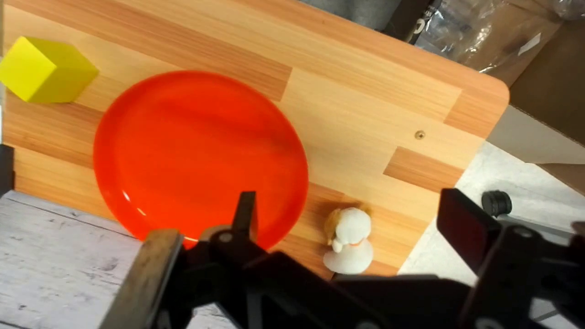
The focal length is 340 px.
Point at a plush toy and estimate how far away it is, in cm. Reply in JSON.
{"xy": [351, 238], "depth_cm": 30.7}
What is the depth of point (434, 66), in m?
0.267
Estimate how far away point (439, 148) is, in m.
0.297
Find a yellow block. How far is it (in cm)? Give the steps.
Position in the image: (48, 71)
Endpoints: (20, 98), (69, 44)
Size in pixels = √((69 − 20)² + (98 − 44)²) = 73 px
Physical size ≈ 5.4 cm
Depth = focal length × physical size ÷ size in pixels = 340 × 5.4 ÷ 73 = 25.2 cm
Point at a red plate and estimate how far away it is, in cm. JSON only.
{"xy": [201, 156], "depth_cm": 30.7}
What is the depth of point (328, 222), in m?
0.312
